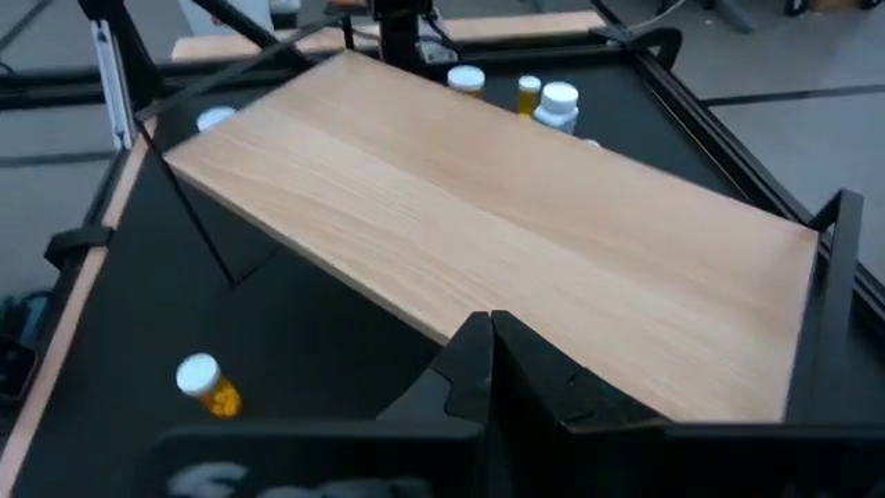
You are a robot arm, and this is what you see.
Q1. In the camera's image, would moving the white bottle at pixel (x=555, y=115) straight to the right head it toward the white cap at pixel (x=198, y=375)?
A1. No

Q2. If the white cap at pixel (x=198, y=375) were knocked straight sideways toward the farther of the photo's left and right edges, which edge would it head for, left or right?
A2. Right

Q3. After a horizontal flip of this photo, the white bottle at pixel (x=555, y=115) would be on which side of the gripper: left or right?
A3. Left

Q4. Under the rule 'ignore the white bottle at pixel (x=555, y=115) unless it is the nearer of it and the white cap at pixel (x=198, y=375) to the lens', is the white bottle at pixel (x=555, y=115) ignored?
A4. Yes

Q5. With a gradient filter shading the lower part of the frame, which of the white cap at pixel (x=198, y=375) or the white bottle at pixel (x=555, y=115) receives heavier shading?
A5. The white cap

